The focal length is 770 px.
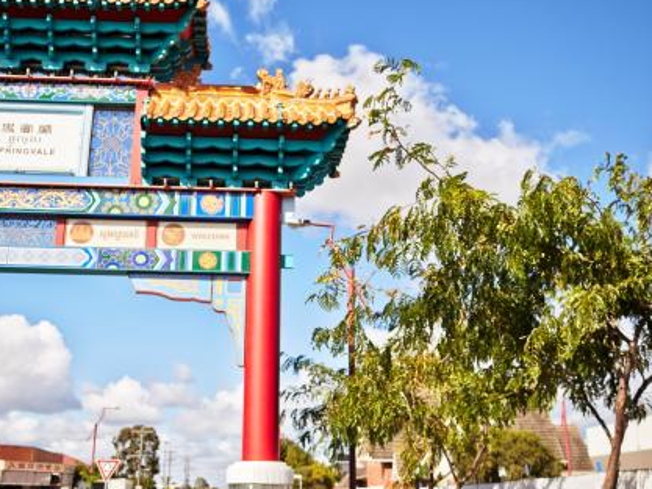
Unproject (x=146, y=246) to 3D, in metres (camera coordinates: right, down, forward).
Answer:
(-2.89, 0.02, 12.25)

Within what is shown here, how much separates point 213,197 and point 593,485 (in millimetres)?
8663

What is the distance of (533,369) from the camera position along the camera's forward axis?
352 inches

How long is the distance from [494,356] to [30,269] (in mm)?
7196

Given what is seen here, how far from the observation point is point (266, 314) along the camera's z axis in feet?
38.7

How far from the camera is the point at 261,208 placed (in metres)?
12.5

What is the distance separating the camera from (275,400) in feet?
37.9

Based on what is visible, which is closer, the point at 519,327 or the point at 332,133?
the point at 519,327

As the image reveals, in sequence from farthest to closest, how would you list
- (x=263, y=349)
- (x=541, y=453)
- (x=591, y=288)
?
(x=541, y=453)
(x=263, y=349)
(x=591, y=288)

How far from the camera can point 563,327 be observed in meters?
8.60

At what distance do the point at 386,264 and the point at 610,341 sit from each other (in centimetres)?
302

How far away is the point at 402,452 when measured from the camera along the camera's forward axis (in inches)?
525

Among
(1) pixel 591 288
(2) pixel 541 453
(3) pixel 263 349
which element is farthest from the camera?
(2) pixel 541 453

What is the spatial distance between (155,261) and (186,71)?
4.12m

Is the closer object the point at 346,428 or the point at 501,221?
the point at 501,221

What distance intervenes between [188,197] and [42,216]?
2366mm

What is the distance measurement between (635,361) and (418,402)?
14.0ft

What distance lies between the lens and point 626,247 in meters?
9.37

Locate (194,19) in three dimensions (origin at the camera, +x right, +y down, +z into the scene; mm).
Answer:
(-2389, -4098, 13782)

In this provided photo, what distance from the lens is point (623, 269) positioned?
9.31 metres

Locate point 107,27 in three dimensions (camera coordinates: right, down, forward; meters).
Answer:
(-3.74, -3.72, 12.86)

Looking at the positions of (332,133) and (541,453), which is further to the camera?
(541,453)

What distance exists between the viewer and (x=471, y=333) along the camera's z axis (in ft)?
33.6
